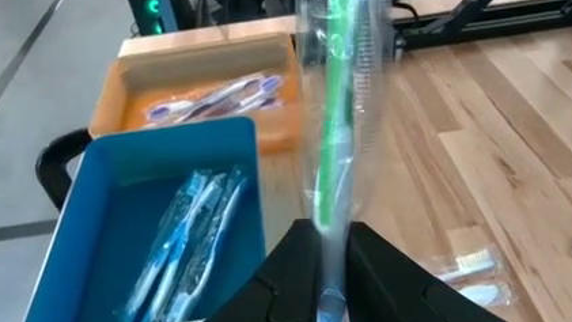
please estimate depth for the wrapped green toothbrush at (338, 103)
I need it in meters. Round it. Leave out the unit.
0.09
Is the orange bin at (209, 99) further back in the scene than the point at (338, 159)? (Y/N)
Y.
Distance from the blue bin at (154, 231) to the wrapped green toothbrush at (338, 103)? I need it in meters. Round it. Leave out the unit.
0.40
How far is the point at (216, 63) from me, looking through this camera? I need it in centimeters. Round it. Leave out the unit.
65
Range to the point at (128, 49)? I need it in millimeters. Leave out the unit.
788
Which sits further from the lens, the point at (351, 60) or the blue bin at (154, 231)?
blue bin at (154, 231)
